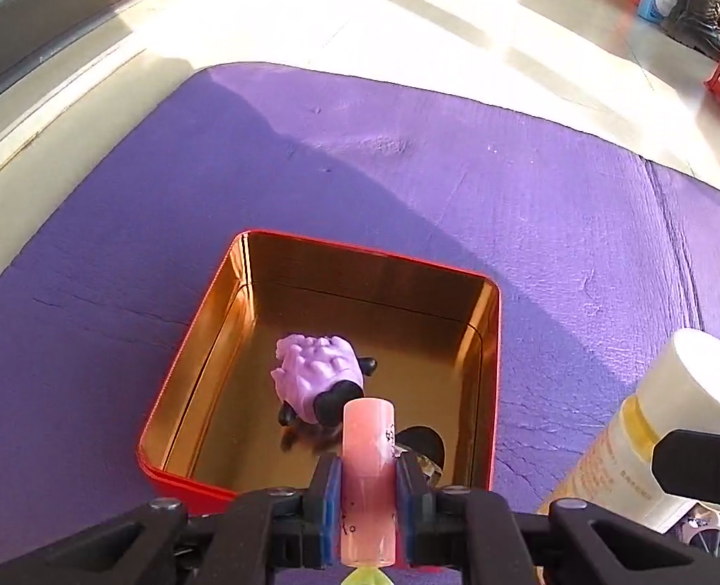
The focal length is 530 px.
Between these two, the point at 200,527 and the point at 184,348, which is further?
the point at 184,348

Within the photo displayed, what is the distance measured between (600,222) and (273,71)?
1.486 ft

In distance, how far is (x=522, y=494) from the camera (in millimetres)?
309

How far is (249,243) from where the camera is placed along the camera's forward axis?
0.358 metres

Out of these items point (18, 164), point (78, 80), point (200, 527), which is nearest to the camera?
point (200, 527)

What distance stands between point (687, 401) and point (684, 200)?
564 mm

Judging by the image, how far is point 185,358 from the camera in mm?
293

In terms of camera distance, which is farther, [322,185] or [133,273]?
[322,185]

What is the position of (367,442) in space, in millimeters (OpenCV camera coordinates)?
(2, 40, 137)

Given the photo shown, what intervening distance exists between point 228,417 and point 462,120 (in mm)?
453

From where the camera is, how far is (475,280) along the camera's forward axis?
1.132 ft

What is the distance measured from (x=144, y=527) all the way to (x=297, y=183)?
43.7 centimetres

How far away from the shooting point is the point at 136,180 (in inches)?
19.06

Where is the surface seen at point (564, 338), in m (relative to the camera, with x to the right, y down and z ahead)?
(0.162, 0.034, 0.397)

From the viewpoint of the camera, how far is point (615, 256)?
0.473 m

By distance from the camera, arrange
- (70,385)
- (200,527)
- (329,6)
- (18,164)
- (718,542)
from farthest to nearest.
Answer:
1. (329,6)
2. (18,164)
3. (70,385)
4. (718,542)
5. (200,527)

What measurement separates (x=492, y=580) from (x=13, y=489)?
1.084 ft

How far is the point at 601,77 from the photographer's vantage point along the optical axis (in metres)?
0.858

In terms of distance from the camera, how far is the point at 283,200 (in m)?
0.475

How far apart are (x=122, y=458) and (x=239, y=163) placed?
314 millimetres

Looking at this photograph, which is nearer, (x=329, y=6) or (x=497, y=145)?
(x=497, y=145)

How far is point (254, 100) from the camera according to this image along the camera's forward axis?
1.975 ft

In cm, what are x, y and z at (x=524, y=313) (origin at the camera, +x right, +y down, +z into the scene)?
(13.1, 1.5, 41.1)
